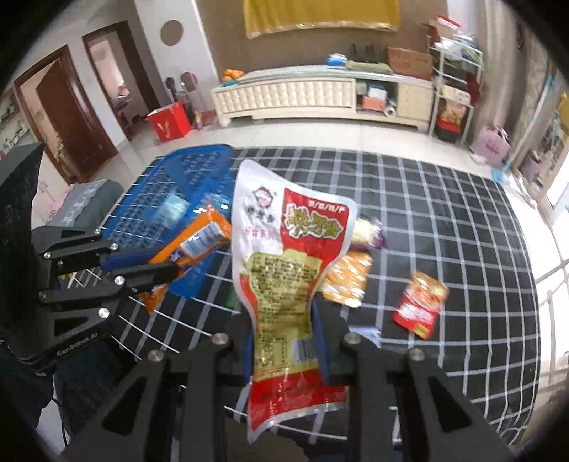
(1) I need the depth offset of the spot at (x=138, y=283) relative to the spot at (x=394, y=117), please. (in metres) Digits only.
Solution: -1.16
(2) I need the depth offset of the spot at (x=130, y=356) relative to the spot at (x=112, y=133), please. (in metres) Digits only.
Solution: -1.75
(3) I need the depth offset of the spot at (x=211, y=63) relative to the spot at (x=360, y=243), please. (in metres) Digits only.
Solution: 1.13
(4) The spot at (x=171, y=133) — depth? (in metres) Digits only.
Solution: 1.76
